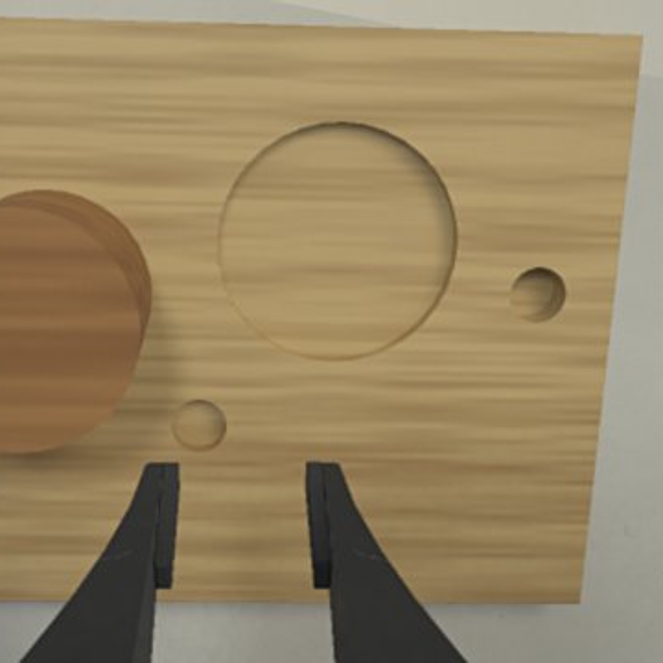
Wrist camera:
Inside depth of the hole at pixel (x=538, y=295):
0.7 cm
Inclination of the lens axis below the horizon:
75°
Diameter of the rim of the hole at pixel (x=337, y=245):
4.7 cm
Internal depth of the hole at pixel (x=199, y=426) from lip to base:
0.4 cm
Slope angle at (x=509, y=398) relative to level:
0°
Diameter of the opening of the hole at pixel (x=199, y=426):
1.1 cm
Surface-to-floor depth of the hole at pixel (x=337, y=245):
0.4 cm
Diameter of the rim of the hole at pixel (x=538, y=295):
1.1 cm
